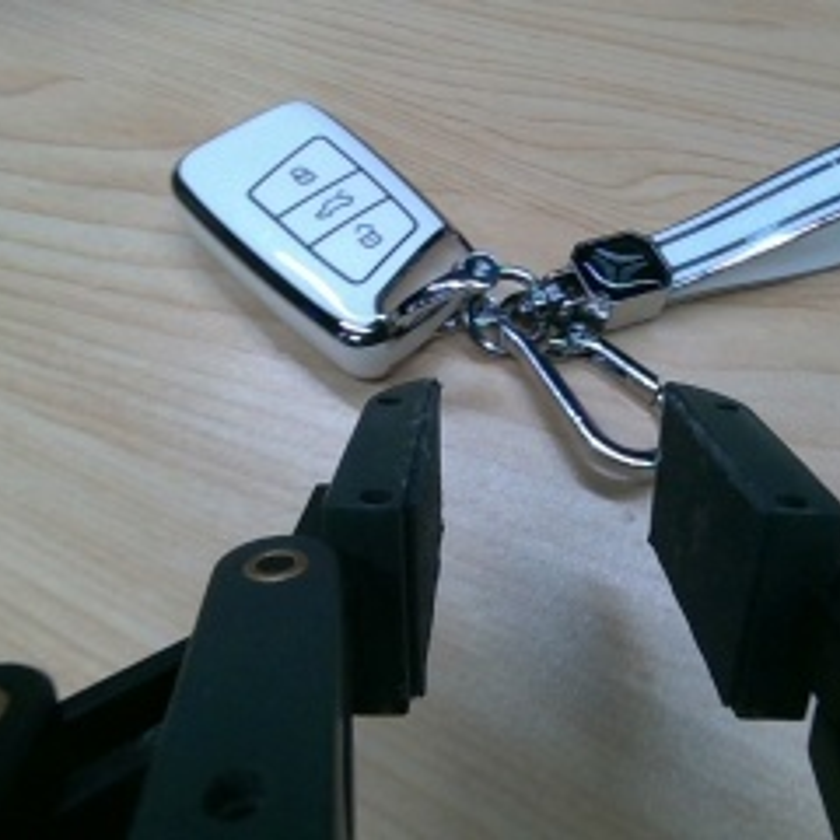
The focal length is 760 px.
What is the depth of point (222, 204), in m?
0.149
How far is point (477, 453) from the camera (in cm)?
13.9
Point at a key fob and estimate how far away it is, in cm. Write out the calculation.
Location: (327, 236)
Opposite edges: (260, 294), (386, 167)
Size in pixels = √((386 − 260)² + (294 − 167)²) = 179 px
Real size ≈ 3.7 cm
Depth = focal length × real size / size in pixels = 760 × 3.7 / 179 = 15.7 cm
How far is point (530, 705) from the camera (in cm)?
11.7
